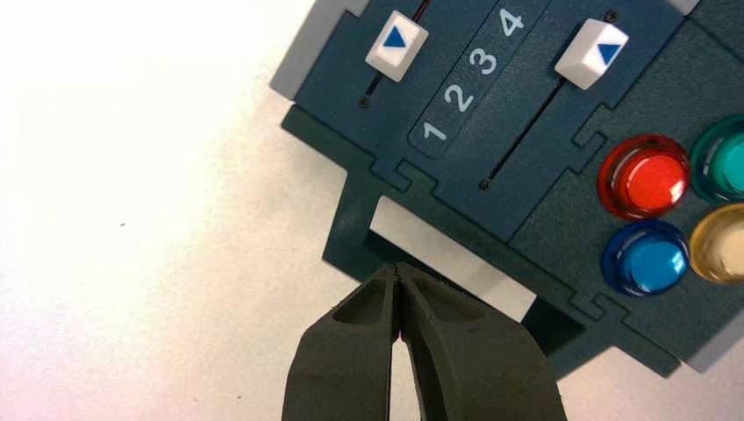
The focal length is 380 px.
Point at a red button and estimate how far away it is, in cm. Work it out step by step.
Location: (644, 171)
Opposite edges: (643, 135), (643, 217)
Apparent size = 217 − 135 = 82 px
Real size ≈ 3.1 cm
Distance from the camera = focal length × real size / apparent size = 380 × 3.1 / 82 = 14.4 cm
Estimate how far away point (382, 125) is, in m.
0.14
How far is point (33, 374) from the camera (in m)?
0.28
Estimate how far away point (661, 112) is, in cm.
14.1
